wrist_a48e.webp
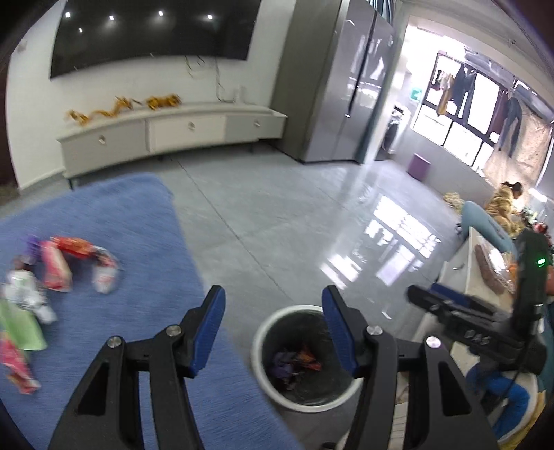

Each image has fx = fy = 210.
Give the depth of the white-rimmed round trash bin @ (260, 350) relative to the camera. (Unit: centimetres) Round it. 37
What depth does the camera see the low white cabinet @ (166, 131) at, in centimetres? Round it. 120
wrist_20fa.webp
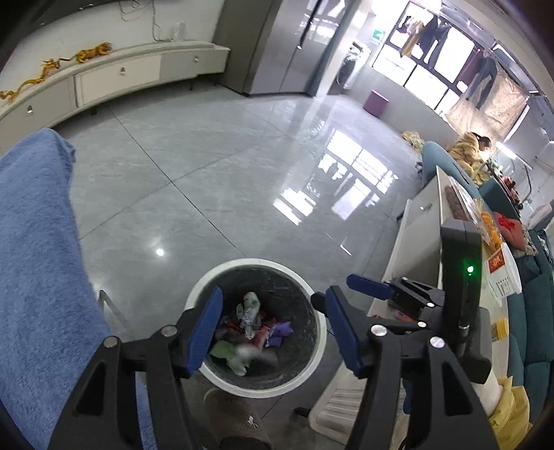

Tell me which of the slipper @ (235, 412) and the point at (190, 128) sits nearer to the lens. slipper @ (235, 412)
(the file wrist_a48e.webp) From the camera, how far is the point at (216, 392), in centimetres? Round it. 15
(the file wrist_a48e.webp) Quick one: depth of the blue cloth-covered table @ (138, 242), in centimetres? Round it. 25
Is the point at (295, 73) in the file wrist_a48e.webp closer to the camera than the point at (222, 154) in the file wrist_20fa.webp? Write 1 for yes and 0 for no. 0
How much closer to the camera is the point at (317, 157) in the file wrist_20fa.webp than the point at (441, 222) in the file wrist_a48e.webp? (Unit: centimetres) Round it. 58
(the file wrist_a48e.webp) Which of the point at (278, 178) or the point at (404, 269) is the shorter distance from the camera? point at (404, 269)
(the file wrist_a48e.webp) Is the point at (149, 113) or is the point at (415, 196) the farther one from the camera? point at (415, 196)
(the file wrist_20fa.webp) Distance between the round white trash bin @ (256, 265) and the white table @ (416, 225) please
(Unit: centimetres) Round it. 73
